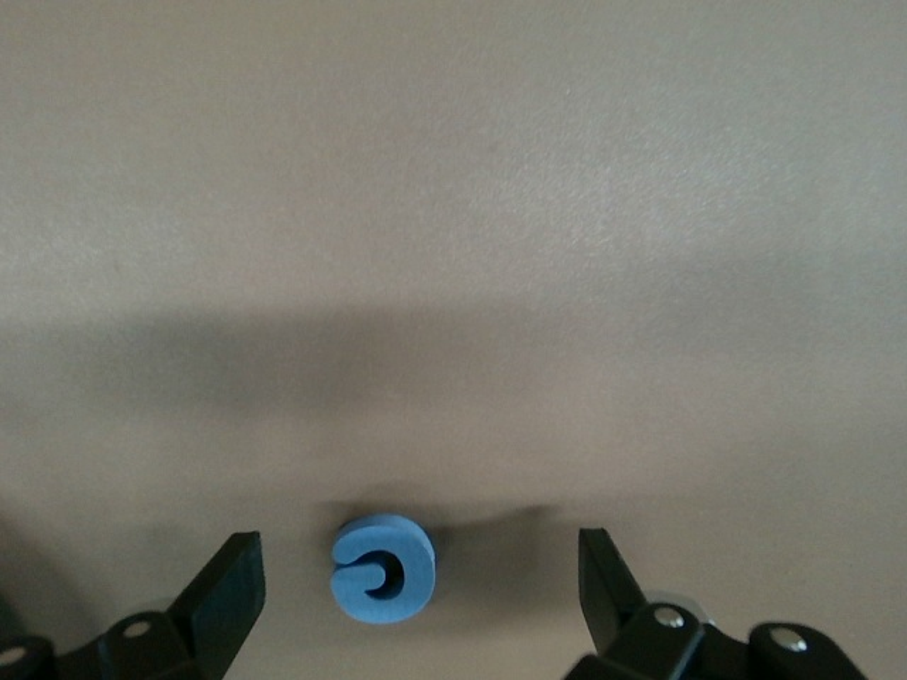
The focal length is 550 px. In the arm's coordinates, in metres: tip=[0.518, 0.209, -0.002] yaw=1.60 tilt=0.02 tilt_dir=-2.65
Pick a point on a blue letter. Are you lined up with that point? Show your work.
Blue letter: at (384, 568)
Where the gripper would land: (420, 541)
Offset right in the image ≈ -0.010 m
Offset up in the image ≈ -0.009 m
Image right, in the arm's axes = (cos(yaw), sin(yaw)) = (cos(1.60), sin(1.60)) = (-0.029, 1.000)
Image up, in the arm's axes = (-sin(yaw), cos(yaw)) = (-1.000, -0.029)
Move = offset right × image right + offset up × image up = -0.010 × (-0.029, 1.000) + (-0.009) × (-1.000, -0.029) = (0.009, -0.010) m
Target = tip + move = (0.518, 0.209) + (0.009, -0.010) = (0.527, 0.199) m
Distance to move = √(0.009² + (-0.010)²) = 0.013 m
Lined up (within 0.02 m)? 0.013 < 0.02, so yes
